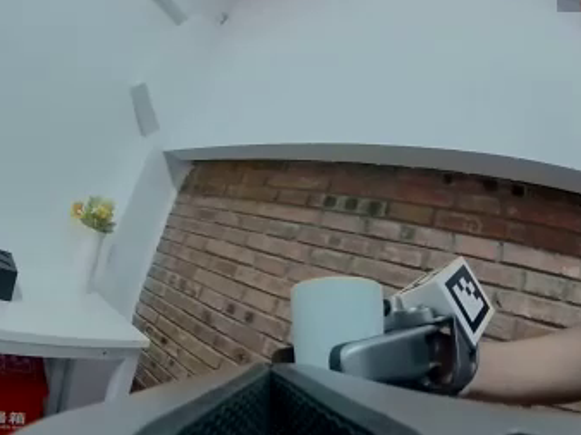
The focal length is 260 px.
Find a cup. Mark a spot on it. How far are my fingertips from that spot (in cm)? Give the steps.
Where the fingertips would meet: at (288, 364), depth ≈ 11.0 cm
Cup: at (336, 320), depth ≈ 17.6 cm
Ahead = object depth − fingertip depth = 17.6 − 11.0 = 6.6 cm
Right of the fingertips ≈ 3.8 cm
Down from the fingertips ≈ 0.0 cm
Distance = √(ahead² + right² + down²) = √(6.6² + 3.8² + 0.0²) = 7.6 cm
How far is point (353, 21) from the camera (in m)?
0.753
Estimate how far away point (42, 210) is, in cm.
81.3
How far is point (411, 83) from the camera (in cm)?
58.8
